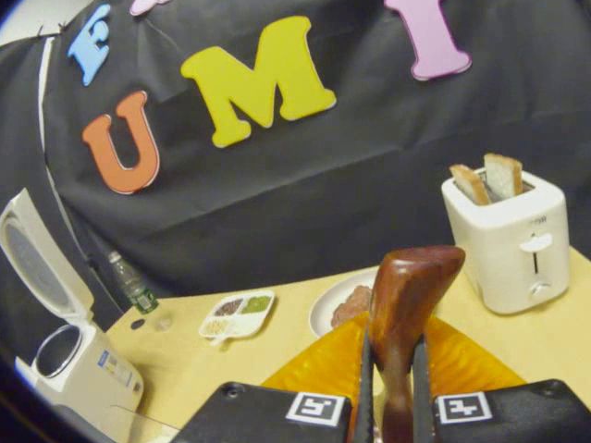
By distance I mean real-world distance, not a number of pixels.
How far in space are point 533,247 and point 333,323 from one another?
0.32m

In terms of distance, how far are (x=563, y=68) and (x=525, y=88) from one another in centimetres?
14.0

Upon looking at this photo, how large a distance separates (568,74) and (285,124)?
2.560 ft

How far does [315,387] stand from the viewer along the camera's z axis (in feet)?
0.27

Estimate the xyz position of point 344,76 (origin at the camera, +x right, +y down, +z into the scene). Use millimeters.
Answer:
(101, -410, 653)

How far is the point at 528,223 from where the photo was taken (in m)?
0.23

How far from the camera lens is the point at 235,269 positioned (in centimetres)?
88.9

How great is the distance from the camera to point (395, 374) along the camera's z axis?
0.10 metres

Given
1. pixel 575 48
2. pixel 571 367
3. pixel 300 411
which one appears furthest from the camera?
pixel 575 48

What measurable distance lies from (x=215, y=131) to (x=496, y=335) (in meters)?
0.79

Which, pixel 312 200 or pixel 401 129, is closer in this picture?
pixel 401 129

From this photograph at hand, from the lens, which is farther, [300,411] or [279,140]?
[279,140]

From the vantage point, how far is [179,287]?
955 mm

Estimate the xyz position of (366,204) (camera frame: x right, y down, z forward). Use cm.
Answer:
(18.6, -4.9, 76.1)

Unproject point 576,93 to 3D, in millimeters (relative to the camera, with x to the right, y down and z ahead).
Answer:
(694, -378, 430)

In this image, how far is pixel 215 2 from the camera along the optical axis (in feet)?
1.97

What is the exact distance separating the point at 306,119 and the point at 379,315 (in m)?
0.69

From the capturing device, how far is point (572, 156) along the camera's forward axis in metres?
0.51

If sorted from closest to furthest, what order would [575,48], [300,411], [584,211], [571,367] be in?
[300,411] → [571,367] → [575,48] → [584,211]

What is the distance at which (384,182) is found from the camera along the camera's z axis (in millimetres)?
732

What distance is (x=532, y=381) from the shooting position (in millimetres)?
184

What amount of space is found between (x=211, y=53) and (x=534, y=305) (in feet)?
3.05

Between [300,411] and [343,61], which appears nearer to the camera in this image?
[300,411]
